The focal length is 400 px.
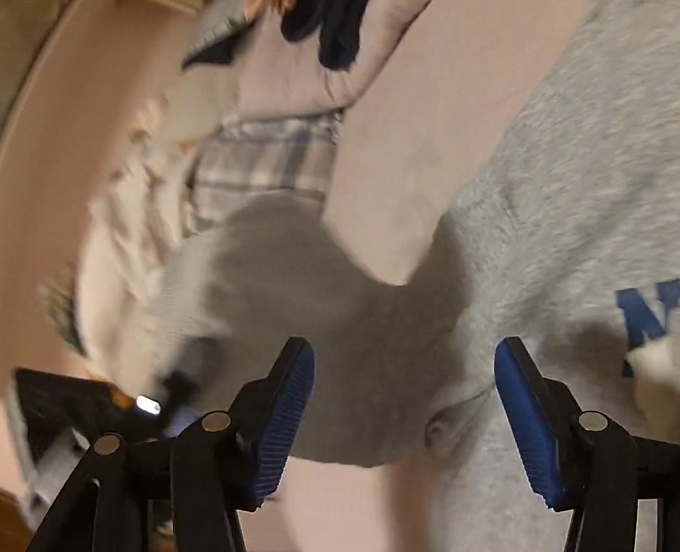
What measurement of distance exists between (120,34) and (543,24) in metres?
1.496

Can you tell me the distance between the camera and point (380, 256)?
0.389m

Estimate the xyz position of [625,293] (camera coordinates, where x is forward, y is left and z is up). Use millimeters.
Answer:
(113, -99, -8)

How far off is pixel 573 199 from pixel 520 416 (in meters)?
0.102

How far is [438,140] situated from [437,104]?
1.60 inches

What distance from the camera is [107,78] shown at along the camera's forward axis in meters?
1.081

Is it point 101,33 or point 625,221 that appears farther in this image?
point 101,33

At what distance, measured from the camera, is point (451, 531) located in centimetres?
19.0

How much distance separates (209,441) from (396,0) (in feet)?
1.560

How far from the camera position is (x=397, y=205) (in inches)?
14.42

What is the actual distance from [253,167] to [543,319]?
0.623 metres

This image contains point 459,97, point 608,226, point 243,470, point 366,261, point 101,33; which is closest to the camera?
point 243,470

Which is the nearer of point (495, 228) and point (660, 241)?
point (660, 241)

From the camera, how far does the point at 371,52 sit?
48.1cm

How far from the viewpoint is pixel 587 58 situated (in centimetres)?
13.9

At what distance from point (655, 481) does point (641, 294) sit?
7.6cm

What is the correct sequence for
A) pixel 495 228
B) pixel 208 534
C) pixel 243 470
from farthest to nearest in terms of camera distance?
1. pixel 495 228
2. pixel 243 470
3. pixel 208 534

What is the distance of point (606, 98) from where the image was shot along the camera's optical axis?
12.8 cm

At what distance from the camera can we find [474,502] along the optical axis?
177 millimetres

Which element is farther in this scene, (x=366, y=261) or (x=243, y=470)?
(x=366, y=261)

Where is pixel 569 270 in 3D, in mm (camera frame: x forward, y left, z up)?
(143, -93, 1)

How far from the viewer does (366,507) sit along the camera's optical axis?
0.337 metres

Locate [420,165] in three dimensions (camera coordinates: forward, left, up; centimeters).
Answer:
(32.8, -6.9, 9.5)
